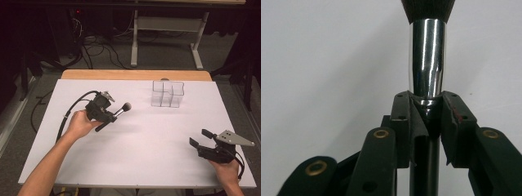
- Is point column 309, row 14 or is the brush at pixel column 427, row 57 the farther one from the camera?
- Given point column 309, row 14 and the brush at pixel column 427, row 57, the farther one from the lens is point column 309, row 14.
- Tell me if point column 461, row 35 is nearer to the camera than 40 centimetres. Answer yes or no.
- yes
- Is point column 284, row 98 or is point column 426, row 62 the farther one from the camera?
- Between point column 426, row 62 and point column 284, row 98, the one that lies farther from the camera is point column 284, row 98.
- Distance, the brush at pixel column 427, row 57 to point column 356, row 42?
- The distance from the brush at pixel column 427, row 57 to point column 356, row 42 is 13.3 centimetres.
- How far does point column 474, row 72 lie from the point of view of this shot?
- Looking through the camera, point column 474, row 72 is about 18.1 centimetres away.
- Tell me the distance from the viewpoint to point column 356, row 42.
- The camera is separated from point column 356, row 42 by 19.4 centimetres.
- Point column 520, row 53 is less than 29 centimetres from camera, true? Answer yes or no.
- yes
- Find the real distance, not the image one, between point column 520, row 53 and point column 461, row 35.
- A string stretched from point column 520, row 53 to point column 461, row 35 would measure 6.9 centimetres.
